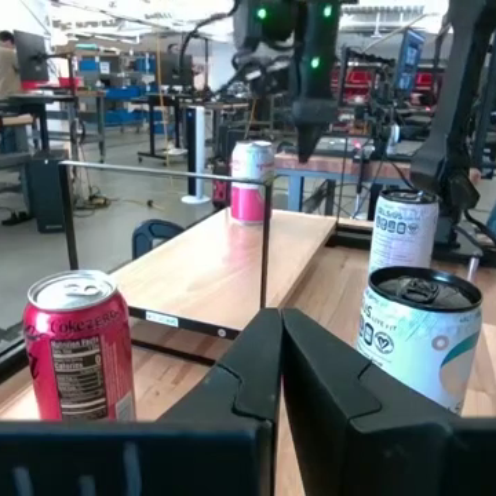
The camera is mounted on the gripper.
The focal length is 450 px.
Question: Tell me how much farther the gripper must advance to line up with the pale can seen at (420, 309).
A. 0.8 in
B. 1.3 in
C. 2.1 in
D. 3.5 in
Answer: D

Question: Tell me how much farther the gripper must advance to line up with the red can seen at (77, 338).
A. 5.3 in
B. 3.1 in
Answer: A

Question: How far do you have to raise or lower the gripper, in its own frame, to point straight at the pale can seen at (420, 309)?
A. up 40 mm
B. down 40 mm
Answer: B

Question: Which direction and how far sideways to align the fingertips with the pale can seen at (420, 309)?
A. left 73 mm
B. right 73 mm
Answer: B

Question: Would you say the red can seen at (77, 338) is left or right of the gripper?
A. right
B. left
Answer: B

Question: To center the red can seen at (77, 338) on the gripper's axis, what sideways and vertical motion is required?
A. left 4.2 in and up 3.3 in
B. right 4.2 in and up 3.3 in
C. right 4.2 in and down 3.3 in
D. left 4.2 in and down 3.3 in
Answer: D

